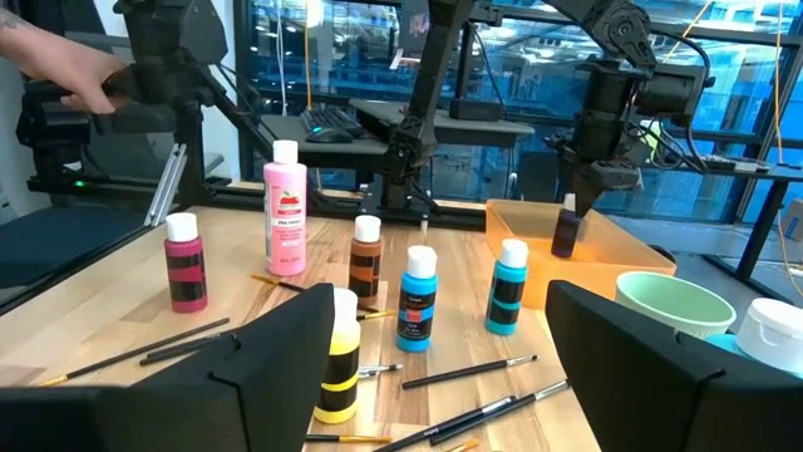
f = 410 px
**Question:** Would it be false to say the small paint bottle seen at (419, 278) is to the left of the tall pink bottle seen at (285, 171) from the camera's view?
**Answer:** yes

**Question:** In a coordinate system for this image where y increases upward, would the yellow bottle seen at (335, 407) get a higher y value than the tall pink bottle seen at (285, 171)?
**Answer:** no

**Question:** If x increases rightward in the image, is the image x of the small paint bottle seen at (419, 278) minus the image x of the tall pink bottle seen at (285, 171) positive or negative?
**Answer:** positive

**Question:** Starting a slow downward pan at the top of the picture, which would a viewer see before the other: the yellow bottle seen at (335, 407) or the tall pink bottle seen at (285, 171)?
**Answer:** the tall pink bottle

